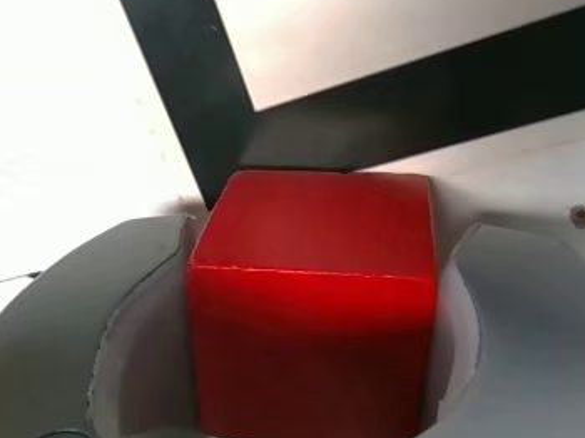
The depth of the point at <527, 61> is 0.126 meters.
The direct distance between the point at <527, 61> and the black tape square at <219, 82> works out to 0.057 meters.
The black tape square at <219, 82> is at a depth of 0.135 meters.
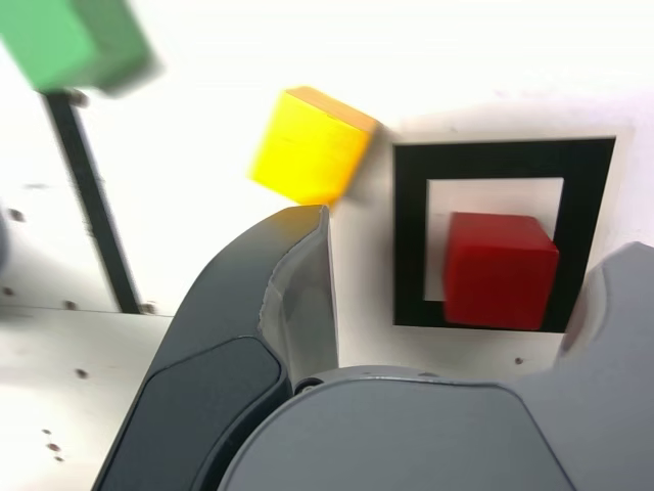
The depth of the yellow cube at <311, 146> is 0.162 meters.
The direct distance between the yellow cube at <311, 146> and the red cube at <500, 270> works out to 0.094 meters.
The red cube at <500, 270> is at a depth of 0.167 meters.
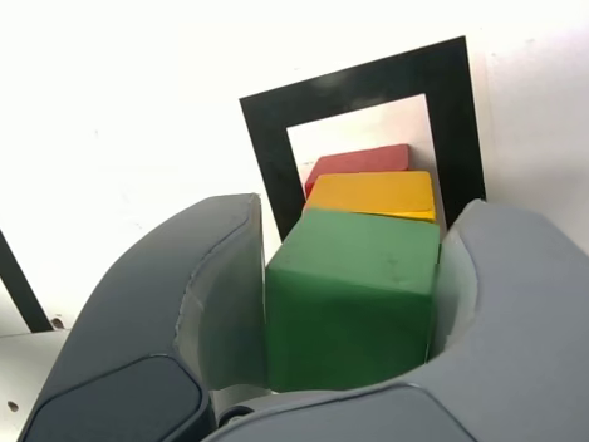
The depth of the green cube at <353, 299> is 0.109 meters.
The direct distance between the green cube at <353, 299> and the red cube at <358, 163> works out to 0.115 meters.
The red cube at <358, 163> is at a depth of 0.216 meters.
